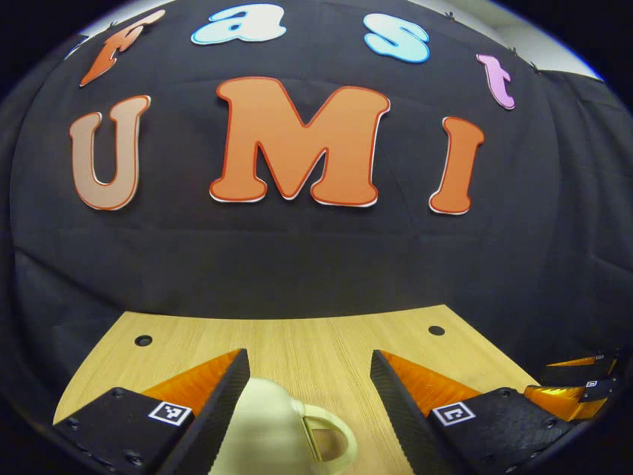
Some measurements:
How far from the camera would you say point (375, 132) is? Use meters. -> 0.326 m
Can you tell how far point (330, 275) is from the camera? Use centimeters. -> 45.5 cm
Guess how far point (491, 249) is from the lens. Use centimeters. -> 36.4 cm
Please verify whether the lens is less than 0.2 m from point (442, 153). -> no
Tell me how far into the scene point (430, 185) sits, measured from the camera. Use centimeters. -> 34.7 cm
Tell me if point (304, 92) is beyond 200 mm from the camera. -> yes
